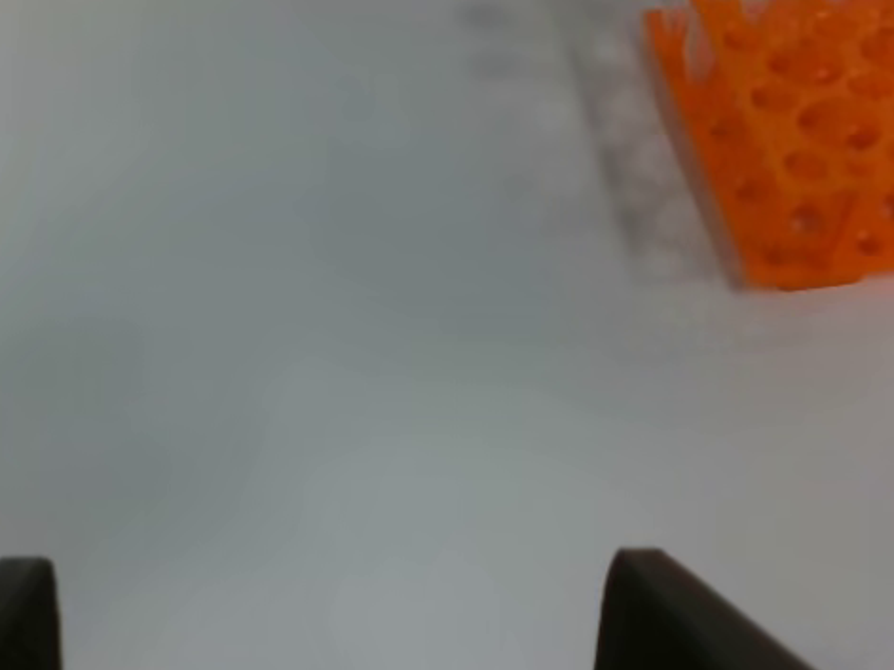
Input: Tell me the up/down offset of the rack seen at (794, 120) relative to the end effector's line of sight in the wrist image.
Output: 0.4cm up
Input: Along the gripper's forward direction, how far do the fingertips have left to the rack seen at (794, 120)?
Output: 24.0cm
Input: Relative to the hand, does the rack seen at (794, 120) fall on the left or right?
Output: right
